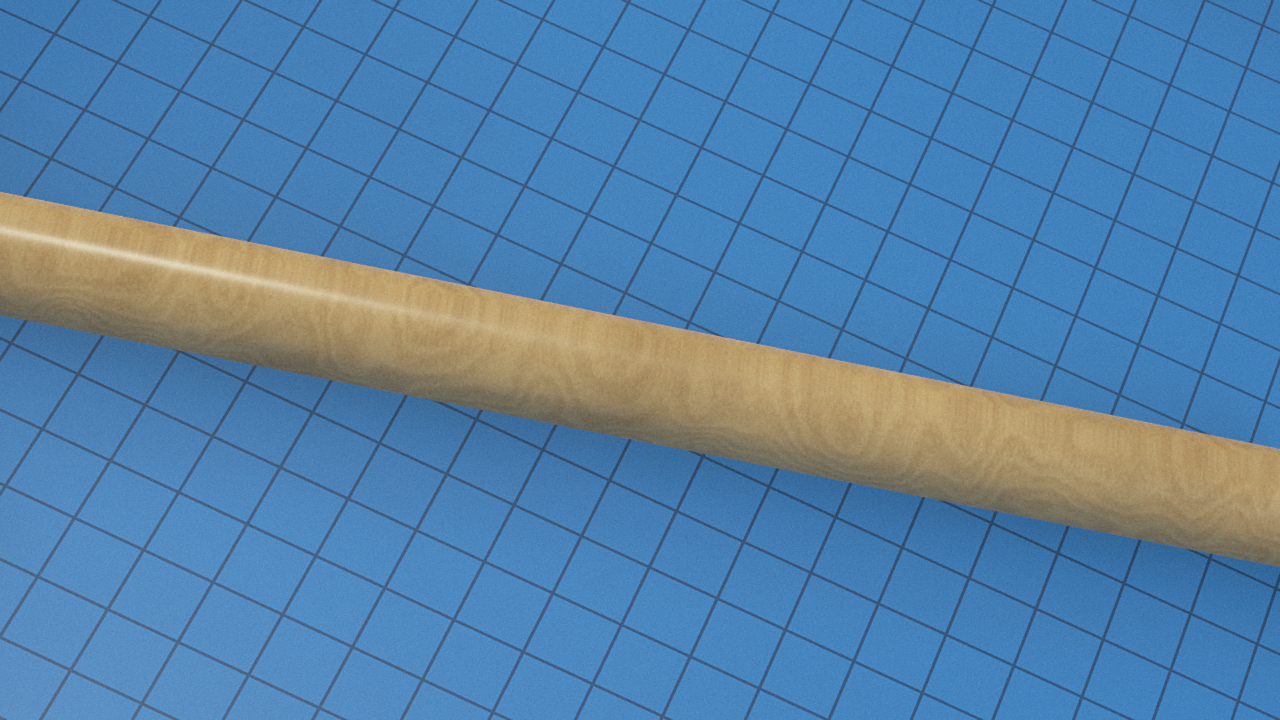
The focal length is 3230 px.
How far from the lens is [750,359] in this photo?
0.664 meters

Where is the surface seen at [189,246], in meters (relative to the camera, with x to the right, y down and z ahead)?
(-0.091, -0.023, 0.652)

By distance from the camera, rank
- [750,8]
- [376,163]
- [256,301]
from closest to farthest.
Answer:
[256,301] → [376,163] → [750,8]

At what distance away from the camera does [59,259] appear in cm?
64.6

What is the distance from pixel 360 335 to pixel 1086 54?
20.9cm

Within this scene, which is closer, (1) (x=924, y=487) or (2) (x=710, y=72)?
(1) (x=924, y=487)

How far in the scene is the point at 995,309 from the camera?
0.717 metres

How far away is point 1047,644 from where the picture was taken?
0.670 metres

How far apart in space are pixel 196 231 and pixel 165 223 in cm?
2.5

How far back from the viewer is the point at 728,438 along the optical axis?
0.664 m

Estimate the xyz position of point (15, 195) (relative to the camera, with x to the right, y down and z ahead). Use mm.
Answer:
(-127, -33, 656)

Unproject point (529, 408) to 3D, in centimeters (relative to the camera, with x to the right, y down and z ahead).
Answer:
(-2.3, 1.0, 66.1)

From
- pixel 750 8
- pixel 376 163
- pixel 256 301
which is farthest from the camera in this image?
pixel 750 8

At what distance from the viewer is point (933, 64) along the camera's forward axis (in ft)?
2.473

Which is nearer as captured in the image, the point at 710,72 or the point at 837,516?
the point at 837,516

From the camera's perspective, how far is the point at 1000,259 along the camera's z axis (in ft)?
2.379

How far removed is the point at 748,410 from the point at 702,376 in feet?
0.039

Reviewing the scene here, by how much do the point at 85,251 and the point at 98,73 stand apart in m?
0.070

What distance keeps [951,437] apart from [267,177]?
0.158 metres

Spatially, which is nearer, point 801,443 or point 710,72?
point 801,443

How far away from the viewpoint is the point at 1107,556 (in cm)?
68.6

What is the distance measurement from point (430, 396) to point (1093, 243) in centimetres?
16.6

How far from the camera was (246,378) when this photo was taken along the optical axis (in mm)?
668
